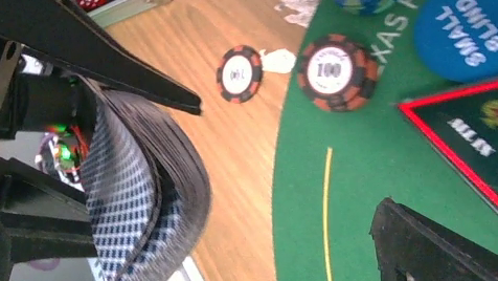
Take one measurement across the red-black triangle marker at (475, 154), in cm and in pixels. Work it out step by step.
Actual size ≈ 4.8 cm
Edge pixels: (460, 87), (486, 201)
Size in pixels = sqrt((486 - 460)^2 + (201 - 87)^2) = 117 px
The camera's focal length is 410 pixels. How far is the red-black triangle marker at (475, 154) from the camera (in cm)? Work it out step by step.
Depth = focal length * actual size / size in pixels = 410 * 4.8 / 117 = 16.8 cm
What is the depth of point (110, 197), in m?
0.124
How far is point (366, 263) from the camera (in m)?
0.208
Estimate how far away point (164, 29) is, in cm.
35.8
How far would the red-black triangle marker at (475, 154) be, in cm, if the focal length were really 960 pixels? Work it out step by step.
Depth = focal length * actual size / size in pixels = 960 * 4.8 / 117 = 39.4 cm
